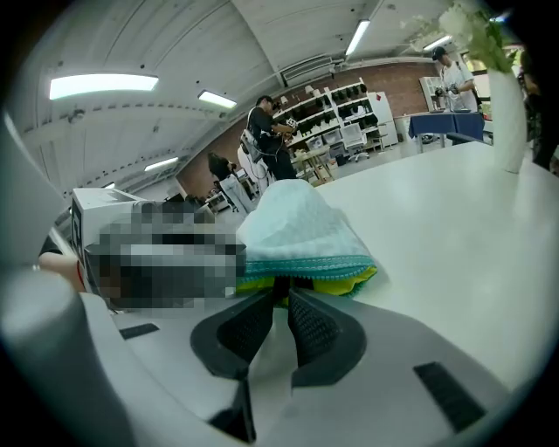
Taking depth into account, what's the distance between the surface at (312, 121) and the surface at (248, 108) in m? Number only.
1.95
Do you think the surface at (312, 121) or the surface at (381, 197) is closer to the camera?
surface at (381, 197)
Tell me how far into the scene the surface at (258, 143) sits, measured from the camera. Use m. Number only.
1.25
